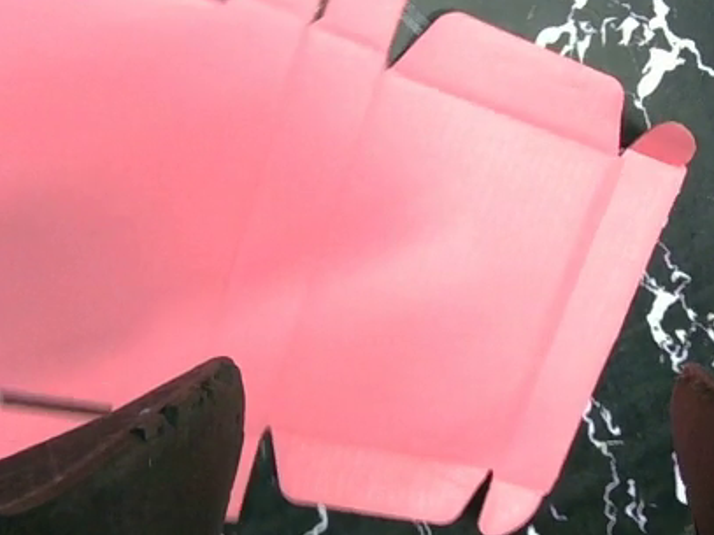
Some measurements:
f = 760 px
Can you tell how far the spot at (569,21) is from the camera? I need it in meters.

0.223 m

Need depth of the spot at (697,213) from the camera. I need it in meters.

0.254 m

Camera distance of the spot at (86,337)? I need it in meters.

0.225 m

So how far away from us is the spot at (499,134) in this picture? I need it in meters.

0.228 m

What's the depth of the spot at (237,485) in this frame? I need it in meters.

0.250 m

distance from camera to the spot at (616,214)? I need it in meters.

0.244 m

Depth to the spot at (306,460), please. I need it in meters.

0.252 m

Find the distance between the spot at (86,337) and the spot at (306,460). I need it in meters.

0.078 m

